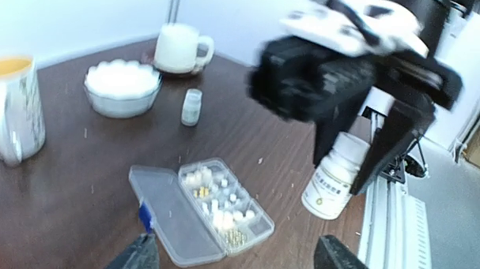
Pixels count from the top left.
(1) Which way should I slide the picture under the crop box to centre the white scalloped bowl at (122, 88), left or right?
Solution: right
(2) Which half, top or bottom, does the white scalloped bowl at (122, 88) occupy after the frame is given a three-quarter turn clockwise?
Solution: bottom
